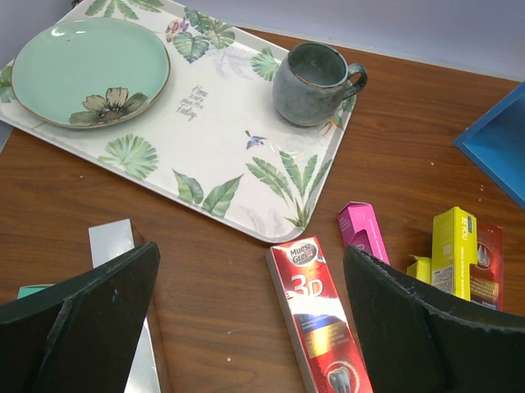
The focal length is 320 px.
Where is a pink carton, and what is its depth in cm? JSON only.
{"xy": [356, 219], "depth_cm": 38.4}
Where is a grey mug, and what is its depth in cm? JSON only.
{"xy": [303, 90], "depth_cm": 39.3}
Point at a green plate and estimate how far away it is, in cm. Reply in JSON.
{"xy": [90, 73], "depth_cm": 43.6}
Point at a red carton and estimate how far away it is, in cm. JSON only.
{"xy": [325, 348], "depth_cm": 31.6}
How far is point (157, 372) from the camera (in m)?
0.276
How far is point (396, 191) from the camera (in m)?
0.453
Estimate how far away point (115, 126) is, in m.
0.417
